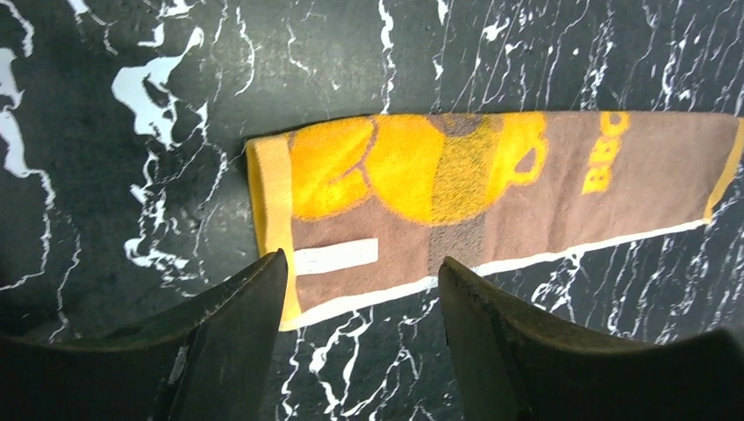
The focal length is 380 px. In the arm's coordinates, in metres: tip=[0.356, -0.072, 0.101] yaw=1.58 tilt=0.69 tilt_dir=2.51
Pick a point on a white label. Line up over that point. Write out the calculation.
White label: pixel (339, 256)
Where the gripper would land: (303, 208)
Gap right in the picture ≈ 0.022 m
Gap up in the picture ≈ -0.035 m
Picture right, in the arm's axes = (cos(yaw), sin(yaw)) = (cos(1.58), sin(1.58)) = (-0.009, 1.000)
Picture up, in the arm's axes = (-sin(yaw), cos(yaw)) = (-1.000, -0.009)
Move = gap right × picture right + gap up × picture up = 0.022 × (-0.009, 1.000) + (-0.035) × (-1.000, -0.009) = (0.035, 0.022) m
Goal = tip + move = (0.356, -0.072) + (0.035, 0.022) = (0.391, -0.050) m
Distance to move = √(0.035² + 0.022²) = 0.041 m
Lined up before moving (within 0.02 m)? 0.041 ≥ 0.02, so no
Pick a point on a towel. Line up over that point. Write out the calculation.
Towel: pixel (507, 190)
Where the gripper would land: (303, 208)
Gap right in the picture ≈ 0.157 m
Gap up in the picture ≈ -0.010 m, after correcting for the viewing angle (in raw pixels, the point is above the landing spot)
Picture right, in the arm's axes = (cos(yaw), sin(yaw)) = (cos(1.58), sin(1.58)) = (-0.009, 1.000)
Picture up, in the arm's axes = (-sin(yaw), cos(yaw)) = (-1.000, -0.009)
Move = gap right × picture right + gap up × picture up = 0.157 × (-0.009, 1.000) + (-0.010) × (-1.000, -0.009) = (0.009, 0.157) m
Goal = tip + move = (0.356, -0.072) + (0.009, 0.157) = (0.365, 0.085) m
Distance to move = √(0.009² + 0.157²) = 0.157 m
Lined up before moving (within 0.02 m)? 0.157 ≥ 0.02, so no
